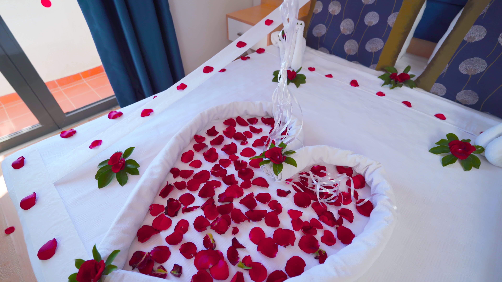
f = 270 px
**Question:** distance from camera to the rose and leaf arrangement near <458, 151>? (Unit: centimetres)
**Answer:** Roughly 101.5 cm.

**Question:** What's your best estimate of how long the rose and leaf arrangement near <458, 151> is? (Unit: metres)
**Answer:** Roughly 0.180 m.

